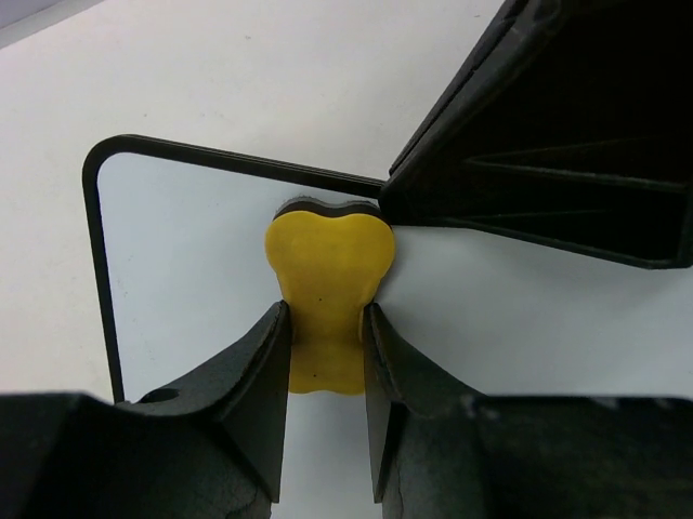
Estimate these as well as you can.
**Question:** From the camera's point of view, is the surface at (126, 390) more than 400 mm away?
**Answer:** no

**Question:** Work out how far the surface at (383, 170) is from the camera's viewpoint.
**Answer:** ~304 mm

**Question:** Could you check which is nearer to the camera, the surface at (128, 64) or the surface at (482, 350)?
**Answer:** the surface at (482, 350)

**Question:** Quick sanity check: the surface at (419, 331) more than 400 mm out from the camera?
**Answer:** no

